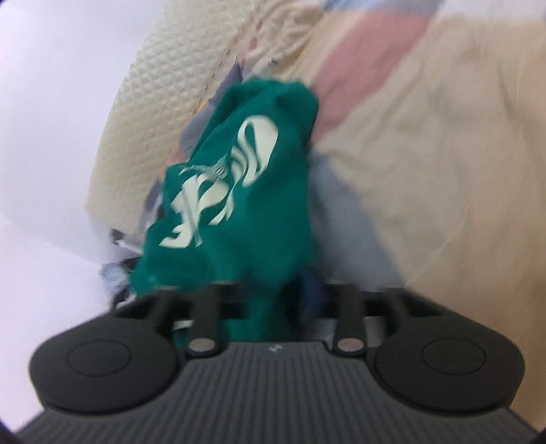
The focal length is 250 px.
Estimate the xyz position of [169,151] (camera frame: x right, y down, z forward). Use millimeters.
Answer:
(-476, -267, 1023)

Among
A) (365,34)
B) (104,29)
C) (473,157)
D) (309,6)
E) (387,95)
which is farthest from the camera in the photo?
(104,29)

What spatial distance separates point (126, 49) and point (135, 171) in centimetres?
59.2

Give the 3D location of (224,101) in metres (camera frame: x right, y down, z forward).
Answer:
(-0.112, -0.233, 0.491)

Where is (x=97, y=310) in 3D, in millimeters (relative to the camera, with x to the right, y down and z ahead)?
(-1092, 598, 1163)

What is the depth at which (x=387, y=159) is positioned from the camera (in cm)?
19.4

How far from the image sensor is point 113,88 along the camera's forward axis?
2.958ft

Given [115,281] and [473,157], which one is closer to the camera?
[473,157]

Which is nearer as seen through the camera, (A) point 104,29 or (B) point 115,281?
(A) point 104,29

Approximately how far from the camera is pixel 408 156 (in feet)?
0.575

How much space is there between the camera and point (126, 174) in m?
1.038

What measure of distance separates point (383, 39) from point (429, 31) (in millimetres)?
83

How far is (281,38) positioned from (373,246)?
21.82 inches

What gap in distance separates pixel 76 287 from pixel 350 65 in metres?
1.748

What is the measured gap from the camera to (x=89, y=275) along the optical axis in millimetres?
1286

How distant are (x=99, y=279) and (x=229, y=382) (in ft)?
5.796

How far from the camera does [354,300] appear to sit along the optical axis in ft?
0.269

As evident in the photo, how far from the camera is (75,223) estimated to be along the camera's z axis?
120.3cm

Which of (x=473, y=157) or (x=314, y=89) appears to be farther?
(x=314, y=89)

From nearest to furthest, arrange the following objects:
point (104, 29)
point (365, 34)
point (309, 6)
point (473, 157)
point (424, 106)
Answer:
point (473, 157) < point (424, 106) < point (365, 34) < point (309, 6) < point (104, 29)

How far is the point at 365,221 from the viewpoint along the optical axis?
191 millimetres

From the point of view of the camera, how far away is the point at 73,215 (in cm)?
117.1

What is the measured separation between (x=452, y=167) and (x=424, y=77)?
107 mm
